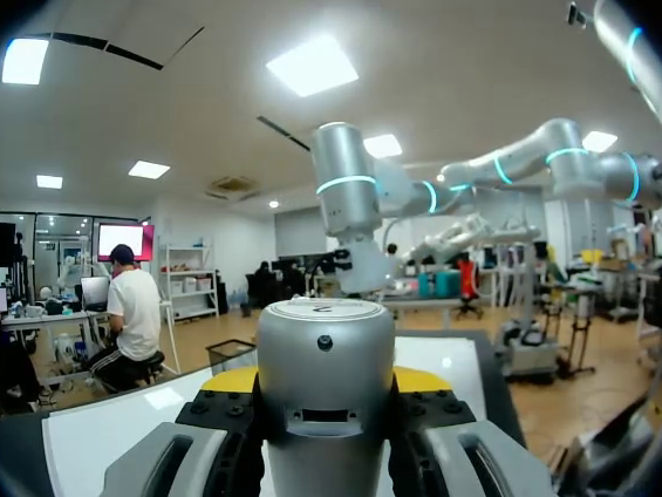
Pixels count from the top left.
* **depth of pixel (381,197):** 0.4 metres.
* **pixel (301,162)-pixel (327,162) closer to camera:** Pixel (327,162).
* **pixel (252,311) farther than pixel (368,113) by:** 2.7 metres.
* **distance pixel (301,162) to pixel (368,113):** 1.5 metres.
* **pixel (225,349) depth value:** 0.4 metres.
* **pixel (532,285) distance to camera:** 1.6 metres.
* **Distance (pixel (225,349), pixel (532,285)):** 2.3 metres.
